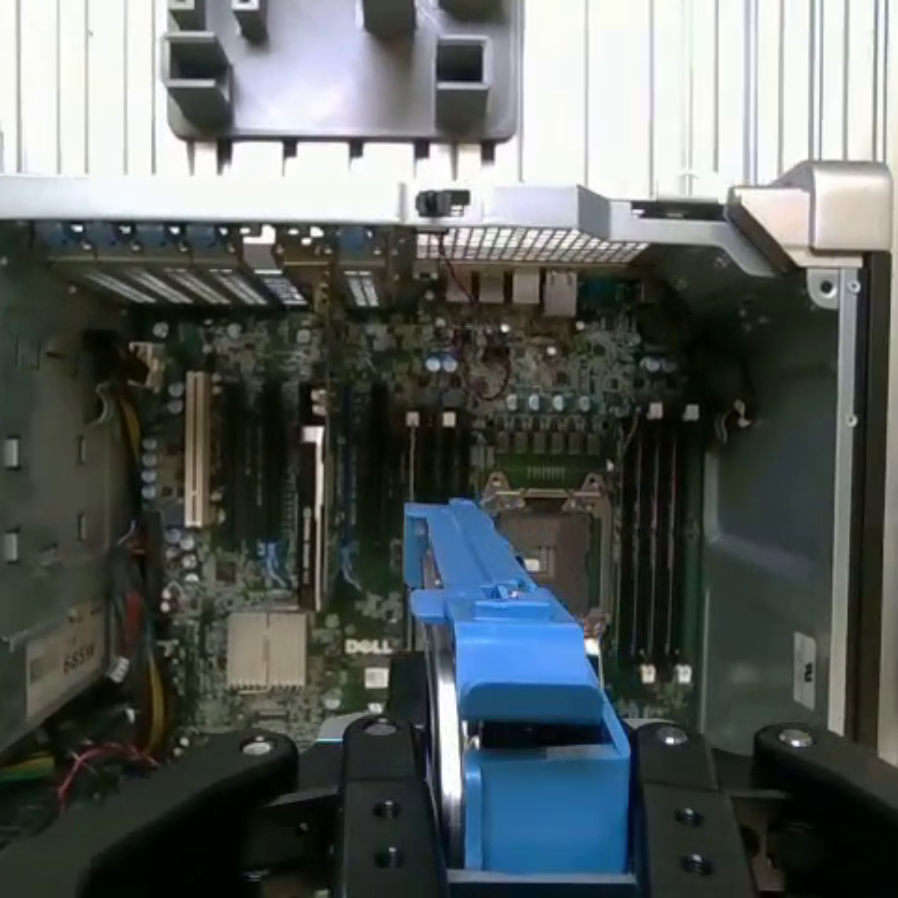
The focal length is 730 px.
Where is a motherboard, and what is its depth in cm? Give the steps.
Position in the image: (592, 378)
Edge pixels: (154, 528), (680, 489)
Size in pixels = √((680 − 154)² + (528 − 489)²) = 527 px
Physical size ≈ 30.1 cm
Distance = focal length × physical size / size in pixels = 730 × 30.1 / 527 = 41.7 cm
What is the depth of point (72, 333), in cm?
34.3
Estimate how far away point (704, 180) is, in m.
0.442
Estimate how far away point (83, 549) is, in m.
0.361
